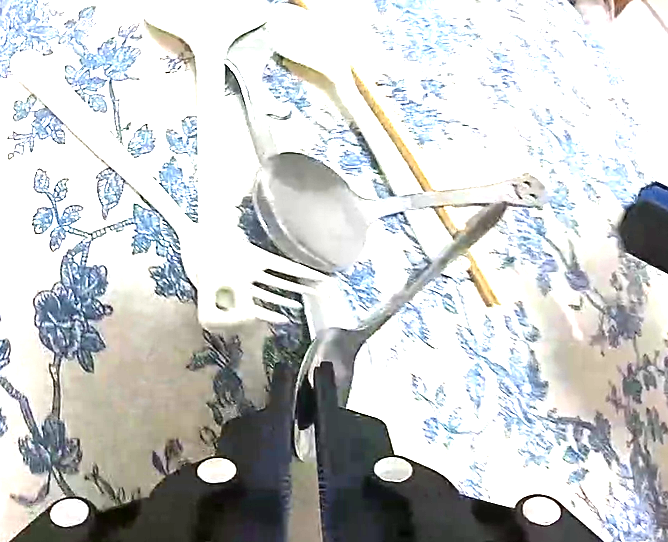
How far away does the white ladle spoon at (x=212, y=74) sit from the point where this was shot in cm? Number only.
16.1

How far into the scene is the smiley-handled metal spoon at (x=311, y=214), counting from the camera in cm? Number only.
14.6

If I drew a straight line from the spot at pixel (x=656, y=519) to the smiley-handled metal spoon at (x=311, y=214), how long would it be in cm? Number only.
23.8

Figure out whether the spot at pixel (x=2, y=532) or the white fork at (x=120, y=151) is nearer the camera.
spot at pixel (x=2, y=532)

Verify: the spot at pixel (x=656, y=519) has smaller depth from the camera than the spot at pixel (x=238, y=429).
No.

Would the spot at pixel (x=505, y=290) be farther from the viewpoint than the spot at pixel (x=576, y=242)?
No.

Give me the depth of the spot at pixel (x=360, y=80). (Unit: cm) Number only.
20.4

